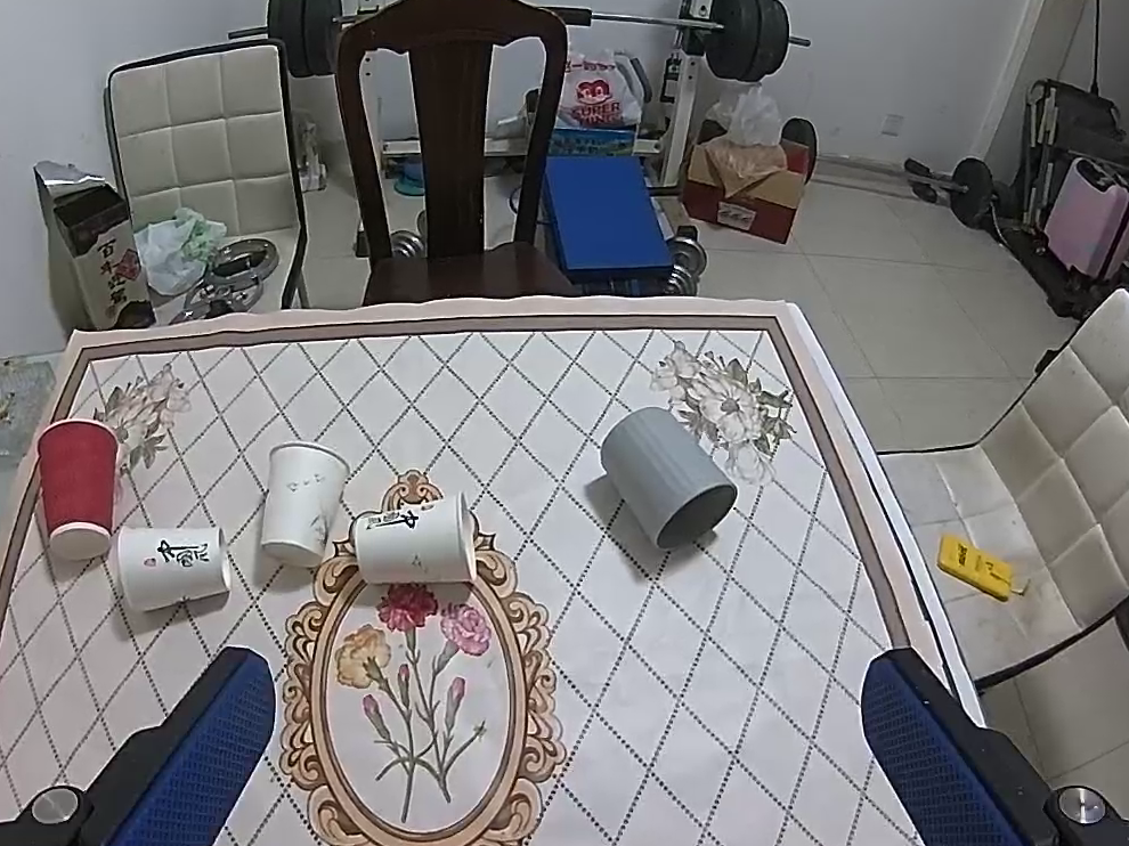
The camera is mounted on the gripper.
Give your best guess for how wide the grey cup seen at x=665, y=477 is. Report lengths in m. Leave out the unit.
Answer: 0.078
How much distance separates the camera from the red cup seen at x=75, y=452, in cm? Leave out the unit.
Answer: 52.8
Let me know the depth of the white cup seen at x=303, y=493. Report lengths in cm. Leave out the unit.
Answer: 54.5
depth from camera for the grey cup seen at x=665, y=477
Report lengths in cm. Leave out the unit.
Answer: 56.8
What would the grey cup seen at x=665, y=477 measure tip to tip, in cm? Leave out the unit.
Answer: 12.6
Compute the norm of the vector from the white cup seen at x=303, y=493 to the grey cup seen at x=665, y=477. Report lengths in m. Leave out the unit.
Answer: 0.295
